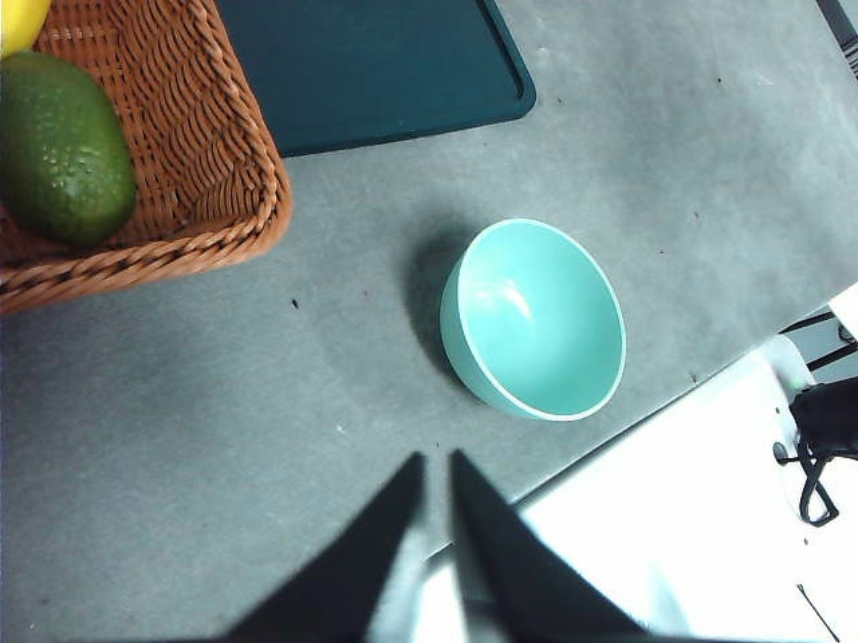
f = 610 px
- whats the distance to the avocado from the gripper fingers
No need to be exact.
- About 0.20 m from the avocado.
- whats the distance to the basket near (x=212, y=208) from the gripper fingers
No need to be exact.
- About 0.22 m from the basket.
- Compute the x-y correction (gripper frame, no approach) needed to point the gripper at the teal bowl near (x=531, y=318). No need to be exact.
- It's 0.06 m to the right and 0.07 m down in the gripper's frame.
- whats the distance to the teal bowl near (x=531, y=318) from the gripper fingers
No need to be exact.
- About 0.29 m from the teal bowl.
